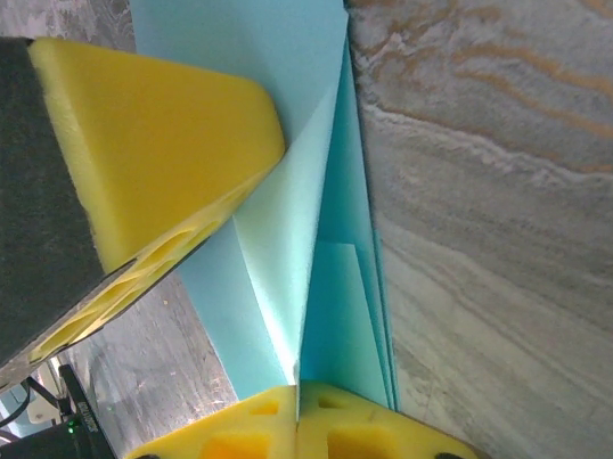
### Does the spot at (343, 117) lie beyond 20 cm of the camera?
No.

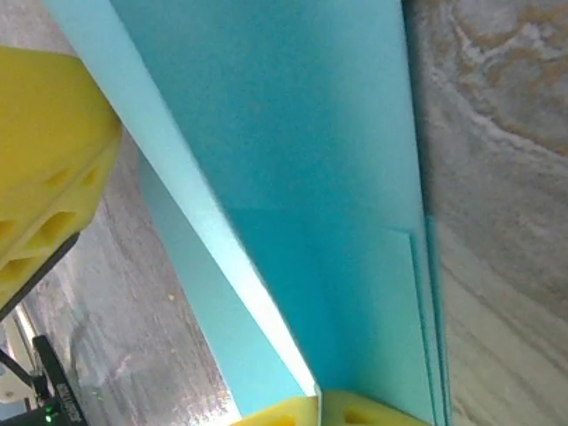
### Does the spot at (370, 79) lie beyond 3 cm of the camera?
Yes.

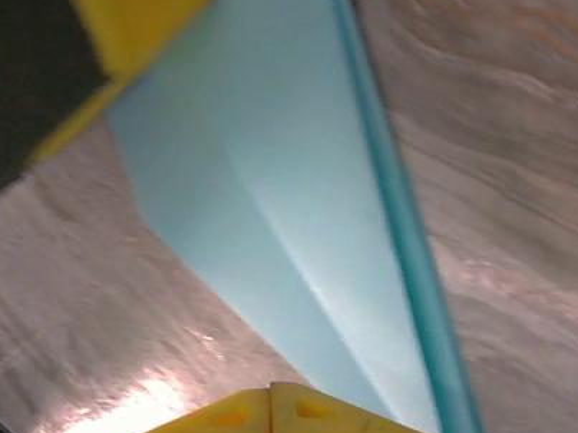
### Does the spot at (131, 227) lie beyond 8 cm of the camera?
Yes.

